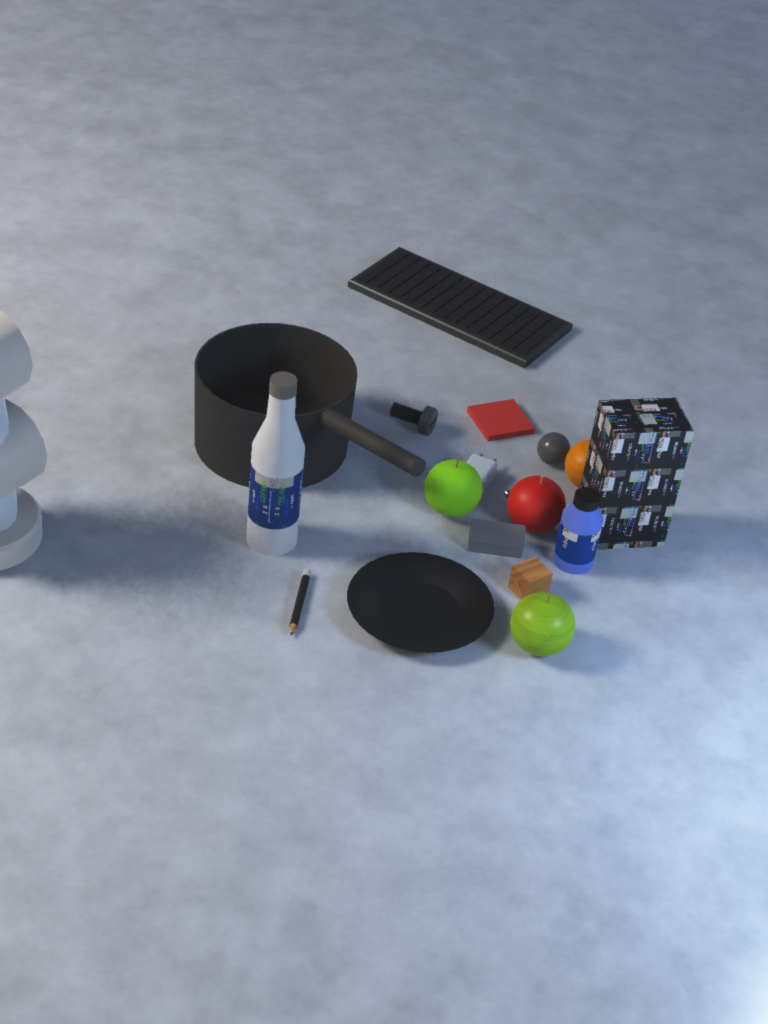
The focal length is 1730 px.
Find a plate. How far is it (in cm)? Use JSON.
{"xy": [420, 602], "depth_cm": 198.1}
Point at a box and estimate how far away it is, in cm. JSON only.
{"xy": [637, 468], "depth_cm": 201.8}
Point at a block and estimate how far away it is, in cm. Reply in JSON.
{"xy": [496, 538], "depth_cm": 204.9}
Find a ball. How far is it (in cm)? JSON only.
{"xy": [553, 448], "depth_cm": 218.4}
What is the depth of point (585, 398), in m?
2.336
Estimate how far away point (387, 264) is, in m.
2.521
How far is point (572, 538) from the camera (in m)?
2.020
